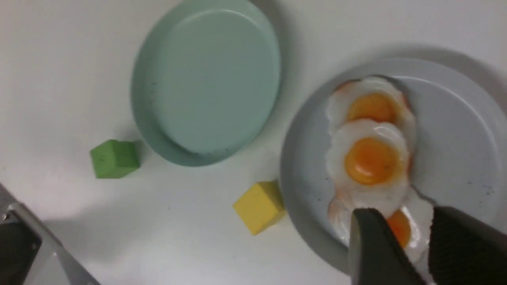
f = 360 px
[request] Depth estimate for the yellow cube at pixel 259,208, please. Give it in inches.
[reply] Roughly 12.7in from the viewpoint.
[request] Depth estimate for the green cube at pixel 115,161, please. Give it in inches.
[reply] Roughly 15.6in from the viewpoint.
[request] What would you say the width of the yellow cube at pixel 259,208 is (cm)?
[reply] Somewhere near 4.3cm.
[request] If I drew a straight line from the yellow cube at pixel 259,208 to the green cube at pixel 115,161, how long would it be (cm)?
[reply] 18.0cm or so.
